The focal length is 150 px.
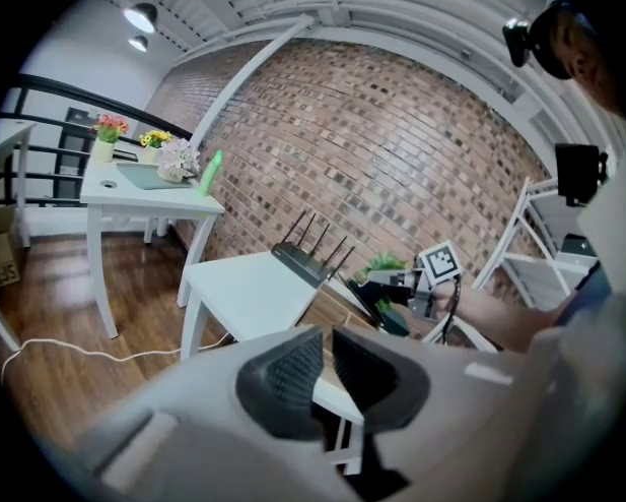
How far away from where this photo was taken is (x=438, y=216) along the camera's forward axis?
0.621 metres

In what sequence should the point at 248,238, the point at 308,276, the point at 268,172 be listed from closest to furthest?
the point at 308,276 < the point at 268,172 < the point at 248,238

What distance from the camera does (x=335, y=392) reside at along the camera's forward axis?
0.242m

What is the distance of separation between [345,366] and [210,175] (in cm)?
86.8

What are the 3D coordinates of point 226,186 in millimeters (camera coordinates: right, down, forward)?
(-620, -462, 974)

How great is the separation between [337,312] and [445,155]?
0.937 m

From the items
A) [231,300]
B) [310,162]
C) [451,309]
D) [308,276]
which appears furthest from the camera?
[310,162]

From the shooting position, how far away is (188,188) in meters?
0.602

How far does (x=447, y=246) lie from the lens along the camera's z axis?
22.5 cm

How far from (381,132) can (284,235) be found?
0.791m

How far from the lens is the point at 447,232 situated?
2.007 ft

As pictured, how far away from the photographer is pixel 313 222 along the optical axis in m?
0.816

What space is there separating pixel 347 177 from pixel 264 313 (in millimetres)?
727

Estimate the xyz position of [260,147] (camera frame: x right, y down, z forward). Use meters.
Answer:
(-0.350, -0.677, 0.871)

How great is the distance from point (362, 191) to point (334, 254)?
357mm

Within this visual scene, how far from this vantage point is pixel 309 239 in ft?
2.721

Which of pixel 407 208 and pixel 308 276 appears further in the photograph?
pixel 407 208

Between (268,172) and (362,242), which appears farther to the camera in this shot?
(268,172)

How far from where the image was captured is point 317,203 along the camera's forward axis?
0.800m

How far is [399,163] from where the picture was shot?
653mm

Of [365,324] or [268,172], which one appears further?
[268,172]

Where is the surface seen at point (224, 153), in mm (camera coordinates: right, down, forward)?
(-675, -736, 964)

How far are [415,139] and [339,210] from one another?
57.8 cm
